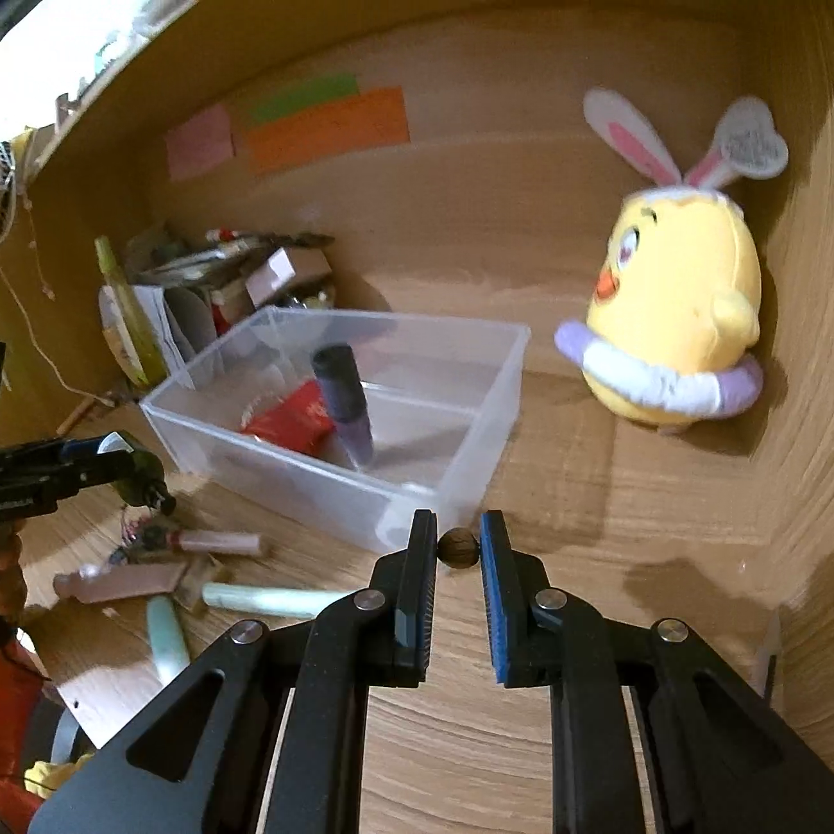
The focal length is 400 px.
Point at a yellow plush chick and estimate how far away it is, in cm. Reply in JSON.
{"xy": [675, 299], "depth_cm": 20.0}
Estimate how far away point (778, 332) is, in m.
0.205
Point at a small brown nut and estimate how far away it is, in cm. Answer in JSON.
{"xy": [458, 545], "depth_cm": 11.5}
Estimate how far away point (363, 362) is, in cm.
34.1
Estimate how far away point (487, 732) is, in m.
0.140
